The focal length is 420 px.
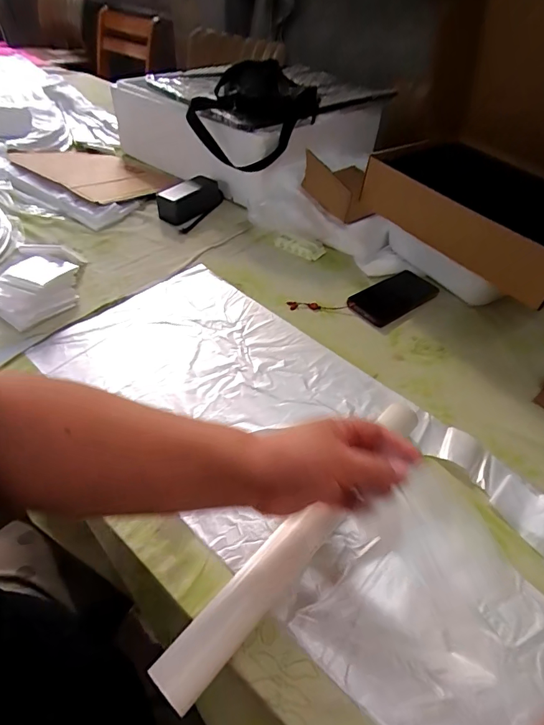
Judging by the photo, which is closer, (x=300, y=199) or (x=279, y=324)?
(x=279, y=324)

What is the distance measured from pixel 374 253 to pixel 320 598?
2.024 ft

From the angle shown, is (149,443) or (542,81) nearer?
(149,443)

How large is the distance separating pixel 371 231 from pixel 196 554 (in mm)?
655

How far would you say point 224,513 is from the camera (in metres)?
0.429

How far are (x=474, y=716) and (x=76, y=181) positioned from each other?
100.3cm

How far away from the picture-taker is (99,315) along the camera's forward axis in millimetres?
624

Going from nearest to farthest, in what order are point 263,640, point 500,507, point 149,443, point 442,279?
point 149,443 → point 263,640 → point 500,507 → point 442,279

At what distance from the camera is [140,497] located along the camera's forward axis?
1.060 feet

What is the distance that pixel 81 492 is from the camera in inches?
12.33

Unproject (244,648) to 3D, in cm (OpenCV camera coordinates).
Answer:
(-2.3, 23.7, 34.5)

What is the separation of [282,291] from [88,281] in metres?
0.323

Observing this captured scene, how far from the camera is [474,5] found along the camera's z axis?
610mm

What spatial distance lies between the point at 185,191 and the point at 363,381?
0.559 meters

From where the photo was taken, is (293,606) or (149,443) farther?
(293,606)

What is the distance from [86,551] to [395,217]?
637 millimetres

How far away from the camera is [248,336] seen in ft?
2.045

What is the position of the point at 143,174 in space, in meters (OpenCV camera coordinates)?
(-0.305, -0.447, 0.988)

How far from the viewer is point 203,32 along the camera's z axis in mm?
1723

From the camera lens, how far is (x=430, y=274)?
2.548ft

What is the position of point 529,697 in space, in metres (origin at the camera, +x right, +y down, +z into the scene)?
(0.208, 0.271, 0.336)

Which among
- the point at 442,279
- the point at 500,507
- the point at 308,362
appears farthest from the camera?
the point at 442,279

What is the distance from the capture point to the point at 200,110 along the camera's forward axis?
0.825 metres
